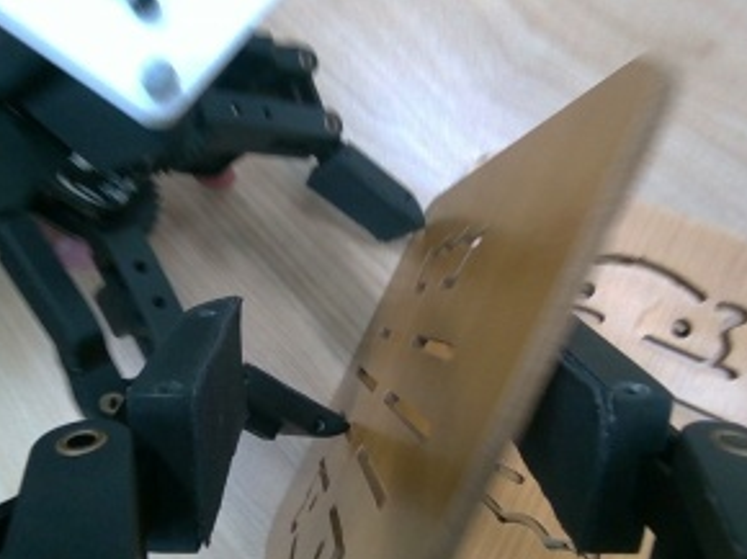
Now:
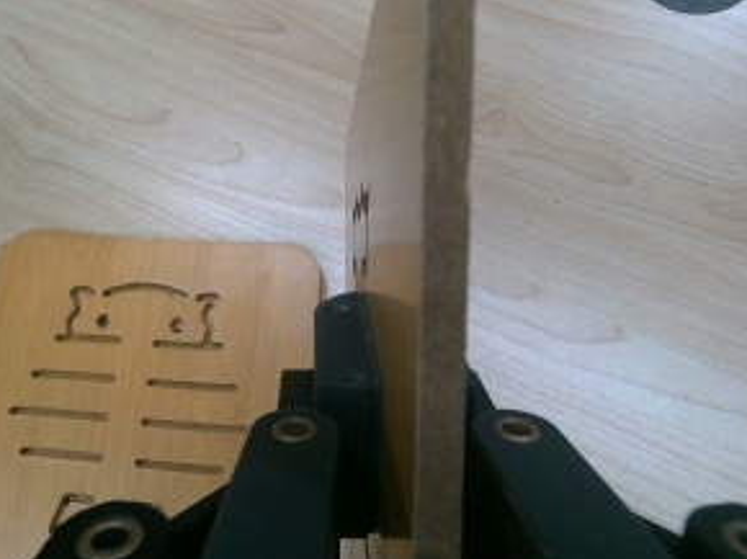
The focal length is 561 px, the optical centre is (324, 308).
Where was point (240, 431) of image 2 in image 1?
hidden
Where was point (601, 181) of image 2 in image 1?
out of view
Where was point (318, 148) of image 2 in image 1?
out of view
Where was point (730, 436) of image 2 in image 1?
out of view
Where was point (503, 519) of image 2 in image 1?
on the gripper
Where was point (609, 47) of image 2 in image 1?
out of view
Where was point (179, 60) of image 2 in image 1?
out of view
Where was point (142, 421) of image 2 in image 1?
hidden
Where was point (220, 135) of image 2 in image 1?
out of view
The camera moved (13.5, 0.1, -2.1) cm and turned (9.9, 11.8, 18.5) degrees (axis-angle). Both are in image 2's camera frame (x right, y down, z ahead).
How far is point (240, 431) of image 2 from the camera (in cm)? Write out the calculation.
Same point in image 1: hidden, so can't triangulate
Depth ≈ 20.5 cm
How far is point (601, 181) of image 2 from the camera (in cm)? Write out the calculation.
Same point in image 1: out of view, so can't triangulate
Depth ≈ 21.8 cm
